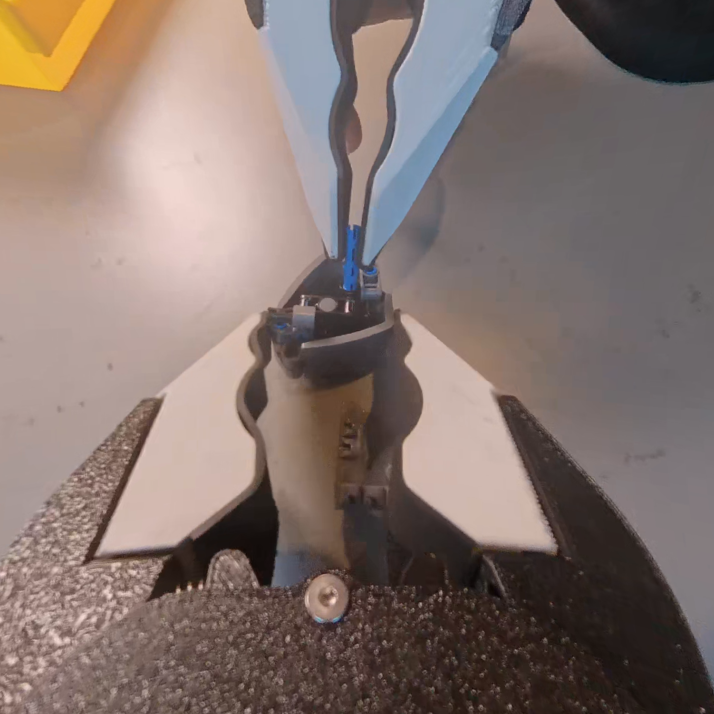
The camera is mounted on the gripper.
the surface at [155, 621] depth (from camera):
5 centimetres
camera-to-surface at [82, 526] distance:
6 centimetres
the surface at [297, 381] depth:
16 centimetres
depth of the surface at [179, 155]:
20 centimetres
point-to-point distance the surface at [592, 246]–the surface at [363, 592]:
18 centimetres
